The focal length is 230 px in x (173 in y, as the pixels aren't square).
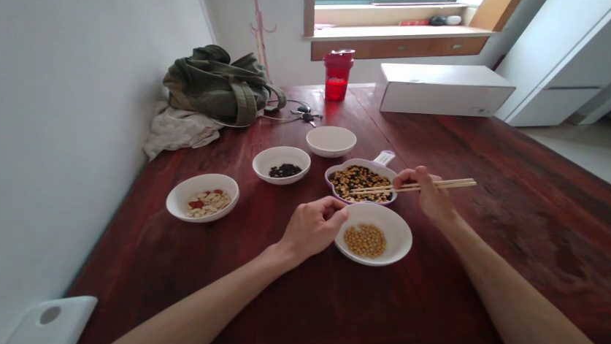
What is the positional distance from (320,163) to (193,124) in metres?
0.348

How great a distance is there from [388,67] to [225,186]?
2.375ft

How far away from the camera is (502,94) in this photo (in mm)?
653

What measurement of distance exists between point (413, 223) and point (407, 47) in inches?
83.39

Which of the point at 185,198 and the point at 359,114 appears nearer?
the point at 185,198

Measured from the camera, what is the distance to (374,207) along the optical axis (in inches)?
15.95

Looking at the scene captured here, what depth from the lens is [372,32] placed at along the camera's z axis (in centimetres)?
168.5

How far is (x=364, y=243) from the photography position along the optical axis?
397mm

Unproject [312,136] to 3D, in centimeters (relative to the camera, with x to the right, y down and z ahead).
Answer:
(1.6, -11.1, 53.8)

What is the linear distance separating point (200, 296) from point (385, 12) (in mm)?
2598

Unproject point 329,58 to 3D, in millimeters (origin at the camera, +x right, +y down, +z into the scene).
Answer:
(76, -471, 673)

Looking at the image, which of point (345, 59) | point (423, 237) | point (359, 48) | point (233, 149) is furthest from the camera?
point (359, 48)

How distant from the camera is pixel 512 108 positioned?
1868 millimetres

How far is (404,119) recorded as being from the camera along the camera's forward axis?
2.291 ft

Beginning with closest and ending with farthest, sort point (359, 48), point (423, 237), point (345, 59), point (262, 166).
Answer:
point (423, 237) → point (262, 166) → point (345, 59) → point (359, 48)

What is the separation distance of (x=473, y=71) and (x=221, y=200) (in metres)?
0.872

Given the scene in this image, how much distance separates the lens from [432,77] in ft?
2.129

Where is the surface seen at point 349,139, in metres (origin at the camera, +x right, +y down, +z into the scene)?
(0.103, -0.103, 0.535)

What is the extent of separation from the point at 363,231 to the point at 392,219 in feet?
0.185

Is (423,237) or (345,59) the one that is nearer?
(423,237)

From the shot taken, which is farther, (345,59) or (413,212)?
(345,59)

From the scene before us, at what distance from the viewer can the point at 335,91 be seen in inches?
29.25

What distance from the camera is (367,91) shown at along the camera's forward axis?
2.853 ft
